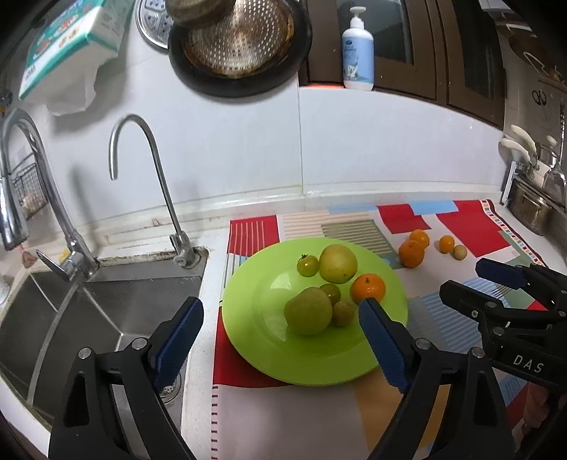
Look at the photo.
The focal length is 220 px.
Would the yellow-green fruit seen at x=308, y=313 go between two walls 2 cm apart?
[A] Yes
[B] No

[B]

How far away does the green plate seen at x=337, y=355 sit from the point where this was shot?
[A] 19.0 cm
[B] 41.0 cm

[A]

